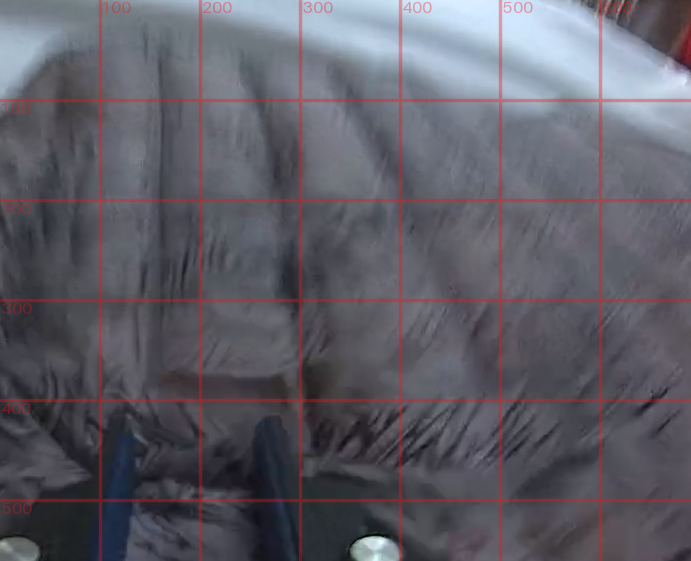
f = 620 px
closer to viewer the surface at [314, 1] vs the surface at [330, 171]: surface at [330, 171]
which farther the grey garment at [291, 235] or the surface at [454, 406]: grey garment at [291, 235]
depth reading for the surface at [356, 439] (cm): 13.1
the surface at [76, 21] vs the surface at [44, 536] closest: surface at [44, 536]
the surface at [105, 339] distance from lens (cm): 12.7
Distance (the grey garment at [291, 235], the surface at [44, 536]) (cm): 11.0
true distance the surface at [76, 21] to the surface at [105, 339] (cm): 23.7
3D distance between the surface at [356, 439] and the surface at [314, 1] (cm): 31.3
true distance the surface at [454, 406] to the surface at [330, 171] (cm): 8.7
